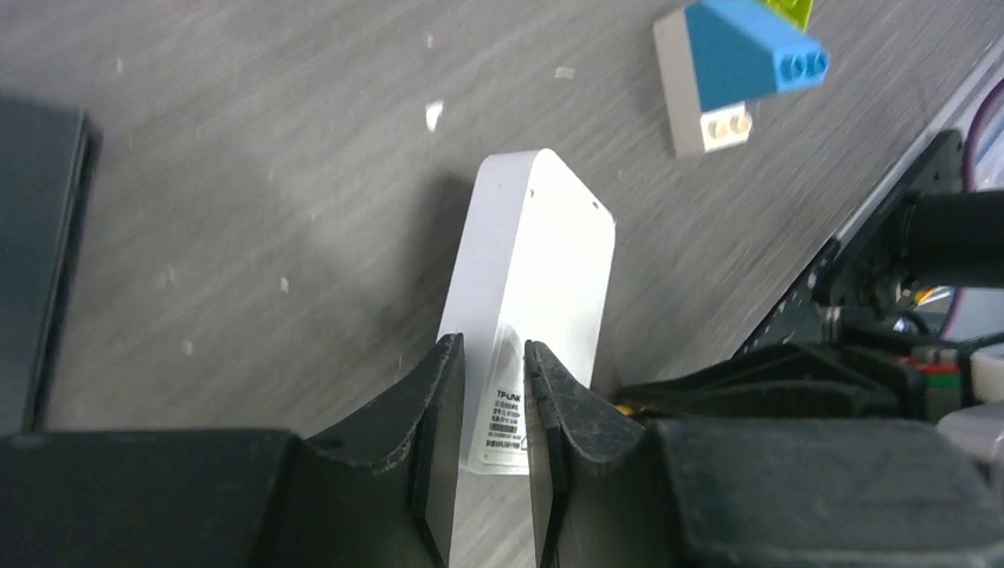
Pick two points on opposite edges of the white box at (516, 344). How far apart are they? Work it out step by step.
Actual size ≈ 10.3 cm
Edges: (494, 473), (551, 150)
Size in pixels = √((551 − 494)² + (473 − 150)²) = 328 px
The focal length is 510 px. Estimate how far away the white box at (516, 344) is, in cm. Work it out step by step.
Depth = focal length × actual size / size in pixels = 510 × 10.3 / 328 = 16.0 cm
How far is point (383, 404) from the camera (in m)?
0.093
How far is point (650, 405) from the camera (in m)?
0.220
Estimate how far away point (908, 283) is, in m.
0.339
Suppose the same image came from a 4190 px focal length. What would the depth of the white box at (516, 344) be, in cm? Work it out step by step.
Depth = focal length × actual size / size in pixels = 4190 × 10.3 / 328 = 131.6 cm
